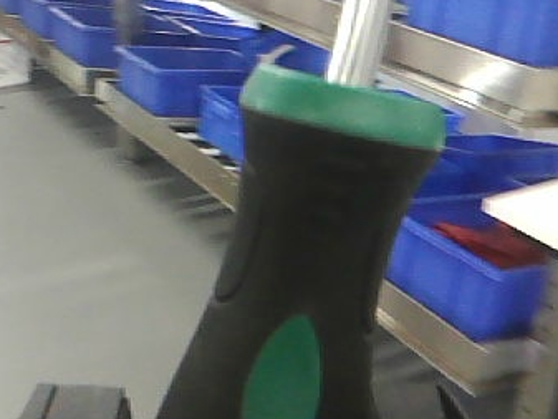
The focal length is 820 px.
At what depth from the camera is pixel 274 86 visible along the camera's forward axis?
0.097 m

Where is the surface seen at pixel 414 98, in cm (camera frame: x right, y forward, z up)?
(1.7, 10.3, 1.4)

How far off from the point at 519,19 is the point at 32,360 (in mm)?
1347

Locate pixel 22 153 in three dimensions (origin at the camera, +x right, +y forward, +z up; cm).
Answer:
(-98.6, 312.3, 21.6)

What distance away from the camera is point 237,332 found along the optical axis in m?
0.100

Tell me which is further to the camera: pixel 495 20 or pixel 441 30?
pixel 441 30

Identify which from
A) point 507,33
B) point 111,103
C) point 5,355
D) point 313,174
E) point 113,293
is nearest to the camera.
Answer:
point 313,174

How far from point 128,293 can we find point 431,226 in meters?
0.904

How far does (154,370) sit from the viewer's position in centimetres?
196.8

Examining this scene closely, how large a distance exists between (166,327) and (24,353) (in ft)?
1.196

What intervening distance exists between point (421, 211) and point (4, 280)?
1.205 metres

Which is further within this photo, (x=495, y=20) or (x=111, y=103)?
(x=111, y=103)

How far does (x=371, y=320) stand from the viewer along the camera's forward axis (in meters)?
0.105

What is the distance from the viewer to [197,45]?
10.473 feet

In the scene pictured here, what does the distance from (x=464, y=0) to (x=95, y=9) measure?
220.6cm

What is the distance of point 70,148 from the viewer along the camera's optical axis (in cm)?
320.6

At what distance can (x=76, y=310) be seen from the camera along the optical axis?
217.2 cm

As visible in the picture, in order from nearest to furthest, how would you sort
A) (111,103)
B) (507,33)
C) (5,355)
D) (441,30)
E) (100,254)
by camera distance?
(507,33) < (441,30) < (5,355) < (100,254) < (111,103)

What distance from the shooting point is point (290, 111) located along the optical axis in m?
0.096

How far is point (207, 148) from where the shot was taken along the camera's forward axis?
242.9 cm

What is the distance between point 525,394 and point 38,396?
1607mm

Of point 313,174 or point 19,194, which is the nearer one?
point 313,174

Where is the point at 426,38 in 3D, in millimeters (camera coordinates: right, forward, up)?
(257, 1457, 299)
